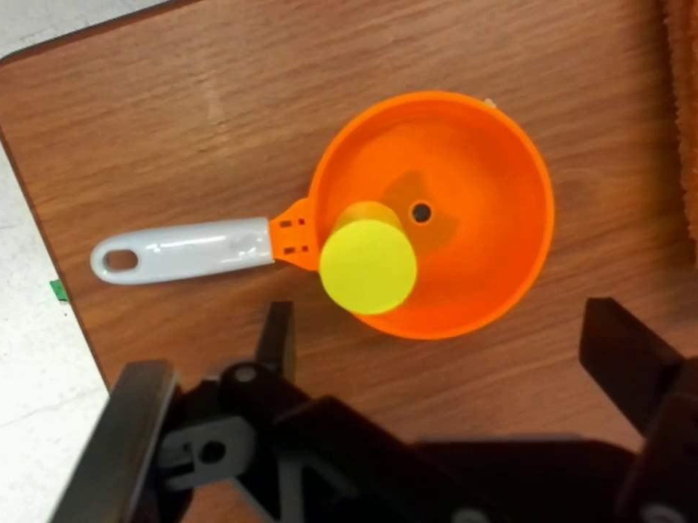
- Tell me the distance from the viewpoint to the pot located at column 483, row 217. Report lengths in cm. Roughly is fine. It may not be in the frame, in which case answer "none".
- ~21 cm
- What is the depth value of the point at column 357, row 160, in cm? Roughly is fine.
- ~21 cm
- Guess how far the point at column 306, row 332 is from the lens. Report lengths in cm. Roughly is fine.
- ~23 cm
- Can the camera see the block right now?
- Yes
